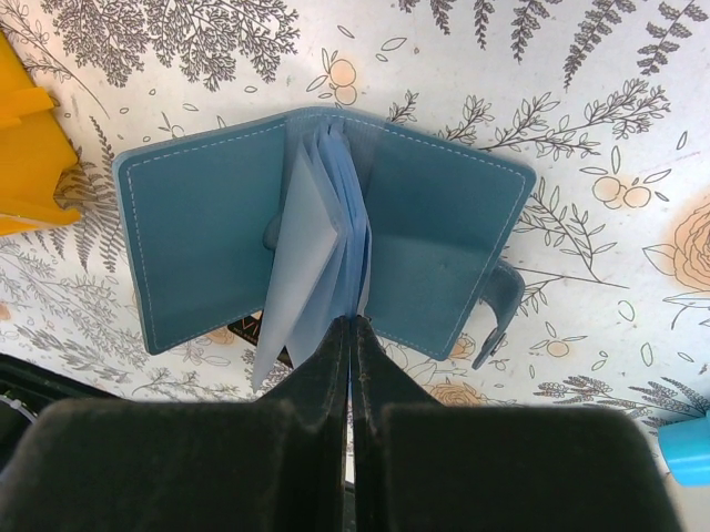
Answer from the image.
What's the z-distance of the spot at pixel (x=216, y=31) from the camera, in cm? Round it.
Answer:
17 cm or so.
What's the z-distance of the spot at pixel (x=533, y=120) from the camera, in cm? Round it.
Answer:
15 cm or so.
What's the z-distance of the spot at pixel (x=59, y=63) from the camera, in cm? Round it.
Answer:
20 cm or so.
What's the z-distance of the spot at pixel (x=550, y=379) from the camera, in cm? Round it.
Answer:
21 cm or so.
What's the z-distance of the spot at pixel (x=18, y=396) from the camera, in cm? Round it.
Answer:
40 cm or so.
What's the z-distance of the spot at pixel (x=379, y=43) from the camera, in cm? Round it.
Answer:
15 cm or so.
